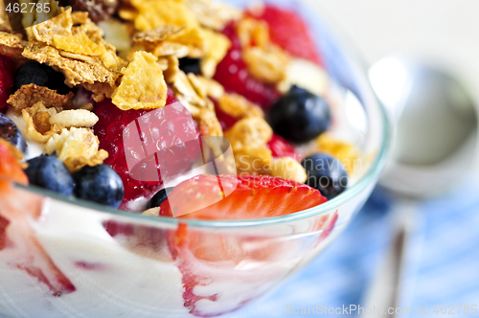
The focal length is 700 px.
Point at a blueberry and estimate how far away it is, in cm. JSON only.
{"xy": [300, 116], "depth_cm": 18.9}
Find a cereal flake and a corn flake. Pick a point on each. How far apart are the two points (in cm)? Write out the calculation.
Cereal flake: pixel (76, 148), depth ≈ 14.5 cm
Corn flake: pixel (71, 65), depth ≈ 15.3 cm
Gap across the image ≈ 1.9 cm
Depth gap = 15.3 − 14.5 = 0.8 cm
Distance = √(gap across the image² + depth gap²) = √(1.9² + 0.8²) = 2.1 cm
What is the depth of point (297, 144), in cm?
19.6
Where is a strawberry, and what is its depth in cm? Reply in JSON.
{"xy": [239, 198], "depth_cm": 14.5}
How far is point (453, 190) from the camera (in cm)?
25.4
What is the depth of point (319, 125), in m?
0.19
